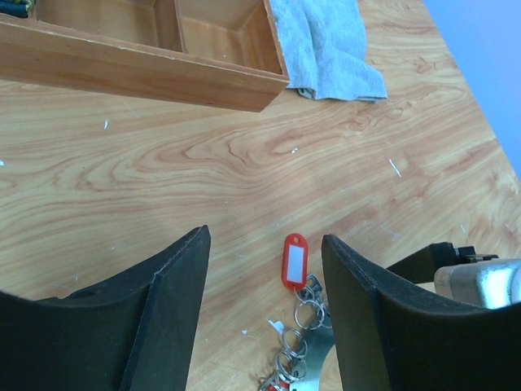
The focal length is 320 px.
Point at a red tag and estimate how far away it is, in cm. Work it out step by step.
Pixel: (295, 244)
Edges: (293, 289), (297, 234)
Apparent size = sqrt((297 - 293)^2 + (289 - 234)^2) = 55 px
Physical size: about 4.7 cm
Distance = focal length * physical size / apparent size = 320 * 4.7 / 55 = 27.3 cm
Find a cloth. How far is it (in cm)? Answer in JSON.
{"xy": [322, 38], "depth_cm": 34.6}
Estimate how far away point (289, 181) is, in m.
0.292
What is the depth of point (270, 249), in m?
0.258
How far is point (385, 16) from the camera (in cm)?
52.1
